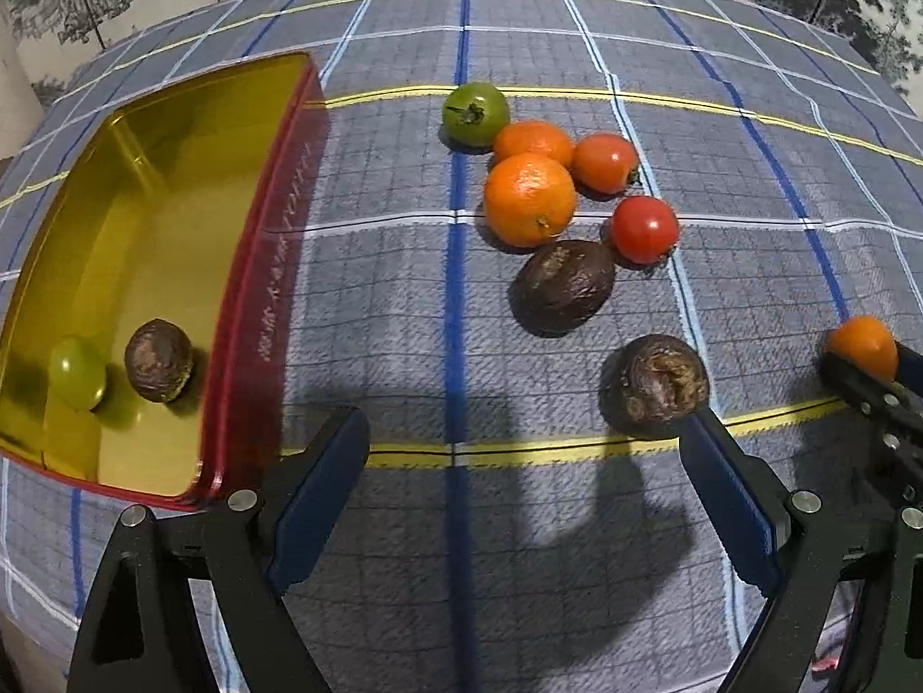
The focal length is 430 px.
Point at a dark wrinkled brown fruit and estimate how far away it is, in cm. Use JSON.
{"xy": [565, 280], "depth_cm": 15.6}
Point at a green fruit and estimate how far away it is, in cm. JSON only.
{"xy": [476, 113], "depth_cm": 20.3}
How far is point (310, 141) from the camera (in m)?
0.199
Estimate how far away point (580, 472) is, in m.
0.146
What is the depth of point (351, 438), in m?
0.100
